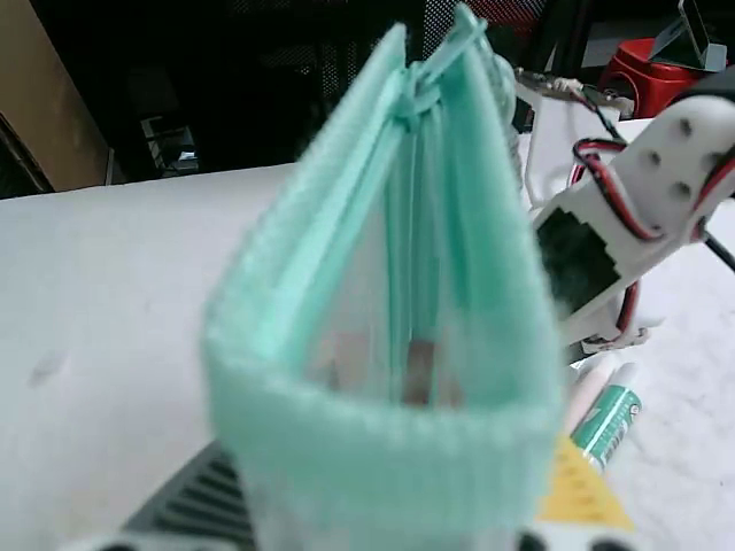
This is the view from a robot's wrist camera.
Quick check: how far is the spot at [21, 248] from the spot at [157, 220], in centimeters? 10.0 cm
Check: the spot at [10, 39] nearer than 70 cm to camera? No
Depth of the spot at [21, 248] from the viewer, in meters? 0.395 m
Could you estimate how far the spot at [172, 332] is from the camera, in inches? 13.1 in
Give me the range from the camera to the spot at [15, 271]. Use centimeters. 37.6 cm
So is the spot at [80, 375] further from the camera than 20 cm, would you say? Yes
